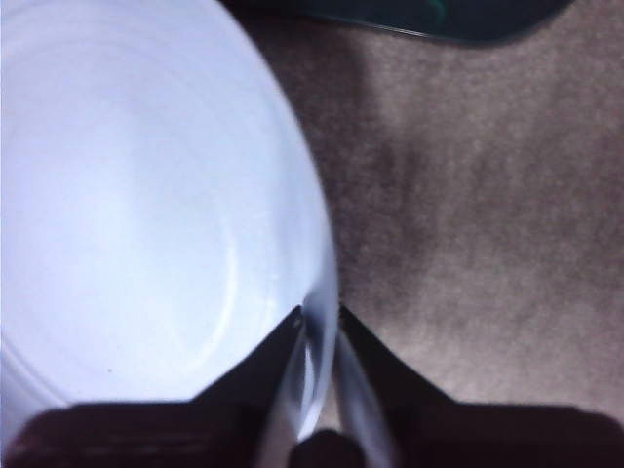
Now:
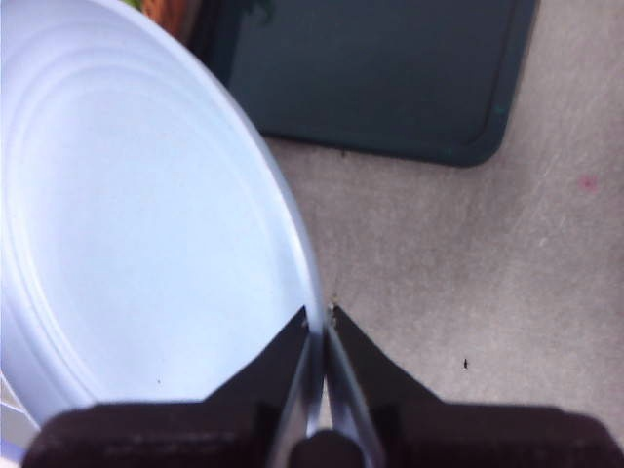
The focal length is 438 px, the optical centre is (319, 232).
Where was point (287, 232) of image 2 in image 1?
moved
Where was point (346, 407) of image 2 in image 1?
on the gripper
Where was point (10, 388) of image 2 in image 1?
out of view
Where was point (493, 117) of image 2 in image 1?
out of view
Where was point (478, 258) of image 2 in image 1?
[492, 289]
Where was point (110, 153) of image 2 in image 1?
out of view
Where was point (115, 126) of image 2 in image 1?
out of view
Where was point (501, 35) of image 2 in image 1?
out of view
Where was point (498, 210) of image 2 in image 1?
[558, 175]
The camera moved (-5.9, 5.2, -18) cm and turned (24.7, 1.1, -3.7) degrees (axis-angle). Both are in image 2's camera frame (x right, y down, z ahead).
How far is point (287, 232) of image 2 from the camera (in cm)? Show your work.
In image 1: it moved, so can't triangulate
Depth by eye ~ 11.1 cm
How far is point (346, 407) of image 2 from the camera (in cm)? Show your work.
In image 1: it moves with the camera, so can't triangulate
Depth by eye ~ 9.4 cm
